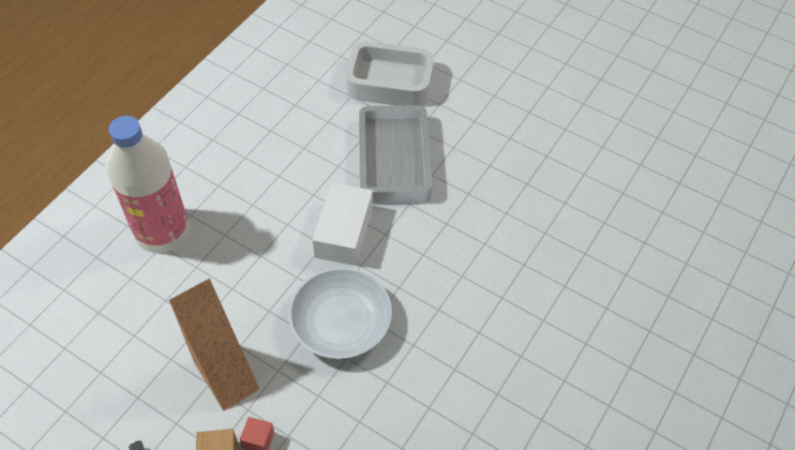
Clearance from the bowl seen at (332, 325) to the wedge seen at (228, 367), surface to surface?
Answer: 2 inches
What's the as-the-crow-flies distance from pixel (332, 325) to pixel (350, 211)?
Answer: 5 inches
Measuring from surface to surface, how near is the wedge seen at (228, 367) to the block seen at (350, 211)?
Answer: 5 inches
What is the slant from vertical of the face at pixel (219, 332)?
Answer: 26 degrees
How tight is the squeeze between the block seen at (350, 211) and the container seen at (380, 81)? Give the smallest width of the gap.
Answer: 6 inches
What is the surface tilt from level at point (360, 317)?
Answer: 0 degrees
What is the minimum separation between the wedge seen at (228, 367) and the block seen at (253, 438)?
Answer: 1 inch
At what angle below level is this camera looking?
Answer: 56 degrees
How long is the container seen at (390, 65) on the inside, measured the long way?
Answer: 3 inches
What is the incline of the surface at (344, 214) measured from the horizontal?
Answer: 0 degrees
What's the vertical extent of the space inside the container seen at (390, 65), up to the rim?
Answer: 1 inch
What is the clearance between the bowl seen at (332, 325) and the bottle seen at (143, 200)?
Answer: 6 inches
